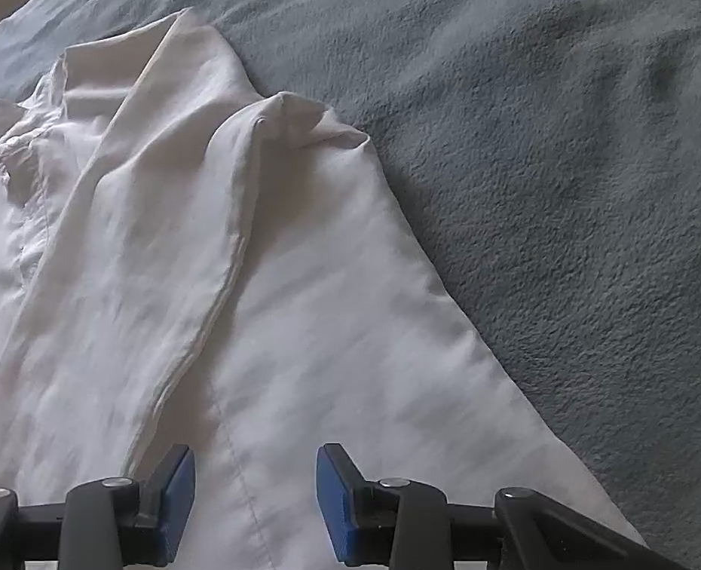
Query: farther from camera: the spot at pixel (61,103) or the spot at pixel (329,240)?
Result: The spot at pixel (61,103) lies farther out.
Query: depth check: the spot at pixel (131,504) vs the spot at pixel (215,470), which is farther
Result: That's the spot at pixel (215,470).
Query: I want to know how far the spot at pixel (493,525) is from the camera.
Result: 0.087 meters or so.
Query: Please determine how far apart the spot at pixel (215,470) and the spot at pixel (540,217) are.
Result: That's roughly 0.162 meters.
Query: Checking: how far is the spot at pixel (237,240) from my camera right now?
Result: The spot at pixel (237,240) sits about 0.252 meters away.
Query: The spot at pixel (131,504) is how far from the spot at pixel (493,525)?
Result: Just about 0.064 meters.
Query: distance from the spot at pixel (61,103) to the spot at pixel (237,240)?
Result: Approximately 0.290 meters.
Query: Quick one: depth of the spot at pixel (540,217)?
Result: Close to 0.213 meters.
